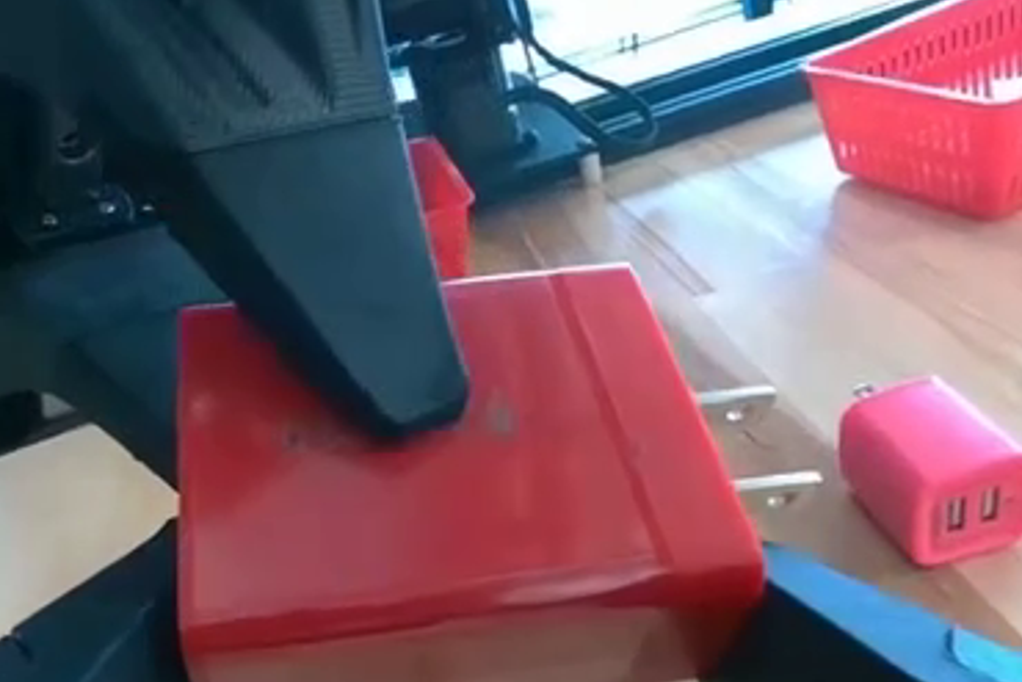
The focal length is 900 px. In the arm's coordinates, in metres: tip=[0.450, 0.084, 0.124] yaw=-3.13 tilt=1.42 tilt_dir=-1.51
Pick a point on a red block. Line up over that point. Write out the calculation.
Red block: at (509, 561)
Going straight down, the gripper lands at: (469, 548)
Offset right in the picture ~ 0.006 m
Offset up in the picture ~ -0.019 m
Picture right, in the arm's axes = (cos(yaw), sin(yaw)) = (cos(-3.13), sin(-3.13)) = (-1.000, -0.012)
Picture up, in the arm's axes = (-sin(yaw), cos(yaw)) = (0.012, -1.000)
Move = offset right * picture right + offset up * picture up = 0.006 * (-1.000, -0.012) + (-0.019) * (0.012, -1.000) = (-0.006, 0.019) m
Target = tip + move = (0.450, 0.084) + (-0.006, 0.019) = (0.444, 0.103) m
Length of the move = sqrt((-0.006)**2 + 0.019**2) = 0.01992 m
Lined up before moving (within 0.02 m)? 0.01992 < 0.02, so yes
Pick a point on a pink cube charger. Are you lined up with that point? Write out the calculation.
Pink cube charger: at (937, 470)
Going straight down, the gripper lands at: (469, 548)
Offset right in the picture ~ 0.105 m
Offset up in the picture ~ 0.104 m
Picture right, in the arm's axes = (cos(yaw), sin(yaw)) = (cos(-3.13), sin(-3.13)) = (-1.000, -0.012)
Picture up, in the arm's axes = (-sin(yaw), cos(yaw)) = (0.012, -1.000)
Move = offset right * picture right + offset up * picture up = 0.105 * (-1.000, -0.012) + 0.104 * (0.012, -1.000) = (-0.104, -0.105) m
Target = tip + move = (0.450, 0.084) + (-0.104, -0.105) = (0.346, -0.021) m
Length of the move = sqrt((-0.104)**2 + (-0.105)**2) = 0.148 m
Lined up (within 0.02 m)? 0.148 >= 0.02, so no
